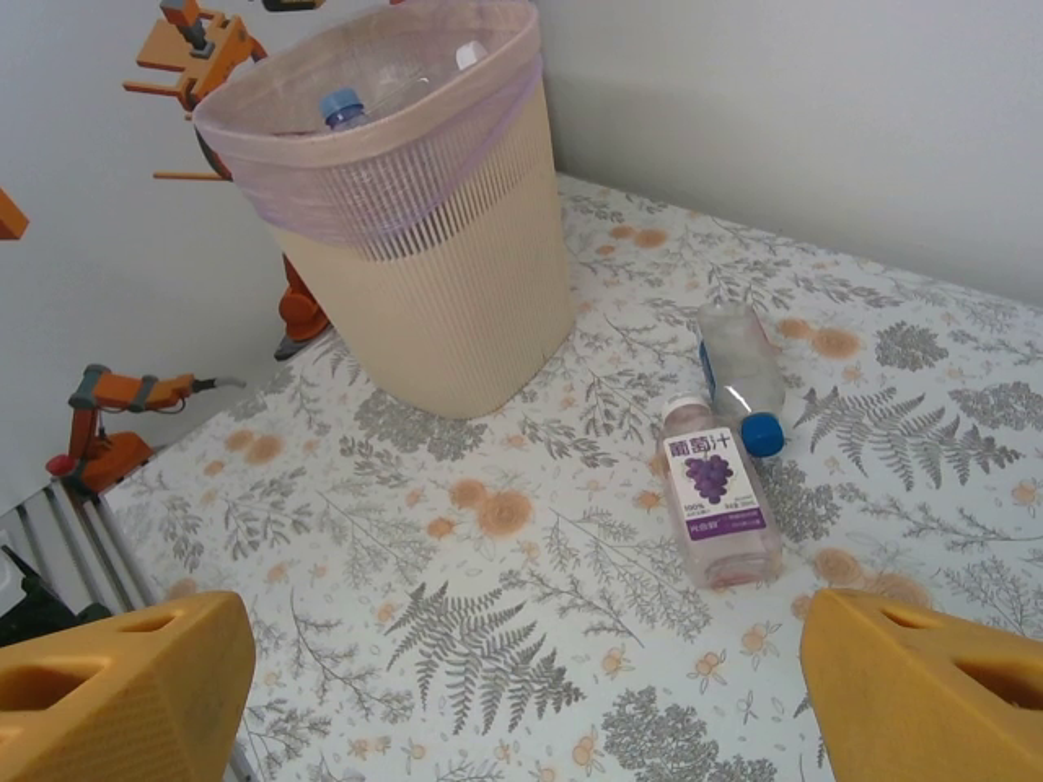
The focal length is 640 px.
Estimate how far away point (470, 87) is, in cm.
42.3
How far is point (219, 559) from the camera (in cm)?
57.6
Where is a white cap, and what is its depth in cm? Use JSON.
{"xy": [682, 399], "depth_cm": 53.1}
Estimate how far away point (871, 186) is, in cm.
65.6
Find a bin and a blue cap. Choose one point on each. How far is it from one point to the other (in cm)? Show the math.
Bin: at (414, 219), depth ≈ 45.2 cm
Blue cap: at (761, 435), depth ≈ 49.2 cm
Gap in the image plane ≈ 30.3 cm
Depth gap = 49.2 - 45.2 = 4.0 cm
Total distance = √(gap in the image plane² + depth gap²) = √(30.3² + 4.0²) = 30.6 cm
